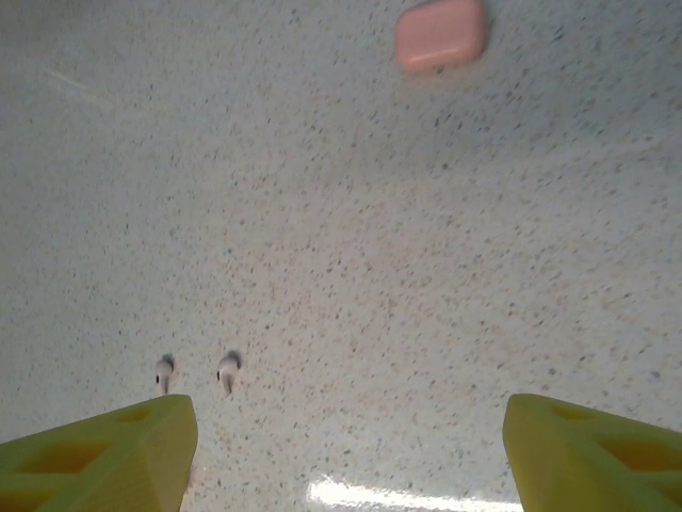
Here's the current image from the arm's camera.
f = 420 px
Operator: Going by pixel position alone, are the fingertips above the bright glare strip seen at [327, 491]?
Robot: yes
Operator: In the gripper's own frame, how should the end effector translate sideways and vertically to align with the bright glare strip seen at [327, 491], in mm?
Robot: 13 mm left and 210 mm down
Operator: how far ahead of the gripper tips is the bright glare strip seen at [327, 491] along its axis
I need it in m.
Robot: 0.127 m
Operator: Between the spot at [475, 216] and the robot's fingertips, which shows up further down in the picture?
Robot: the robot's fingertips
